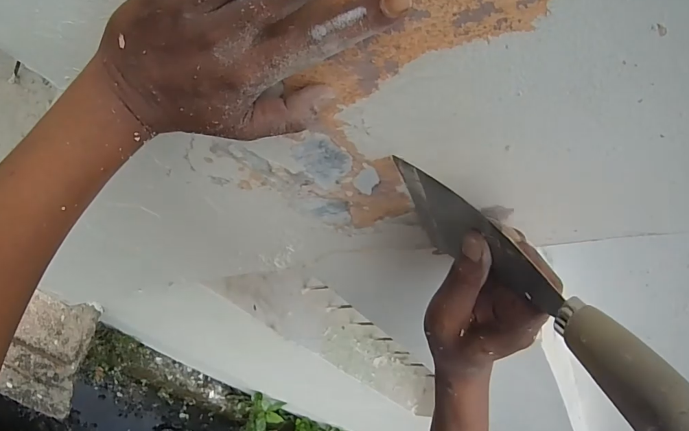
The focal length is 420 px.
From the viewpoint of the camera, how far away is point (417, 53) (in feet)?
0.586

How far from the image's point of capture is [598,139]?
7.13 inches

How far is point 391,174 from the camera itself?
0.253 m

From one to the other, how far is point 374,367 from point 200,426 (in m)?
1.350

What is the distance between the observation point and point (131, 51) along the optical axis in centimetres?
17.2

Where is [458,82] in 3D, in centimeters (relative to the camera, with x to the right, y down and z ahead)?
(5.5, -6.2, 18.5)

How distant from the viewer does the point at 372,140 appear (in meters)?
0.232

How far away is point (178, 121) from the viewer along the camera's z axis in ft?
0.640

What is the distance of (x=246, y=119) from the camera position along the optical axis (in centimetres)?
20.5

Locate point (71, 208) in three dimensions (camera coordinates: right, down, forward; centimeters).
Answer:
(-11.8, -0.8, 15.8)

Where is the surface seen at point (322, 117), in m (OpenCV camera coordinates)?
(-0.010, -0.054, 0.228)

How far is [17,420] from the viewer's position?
1112 mm

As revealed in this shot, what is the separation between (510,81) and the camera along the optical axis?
6.90 inches
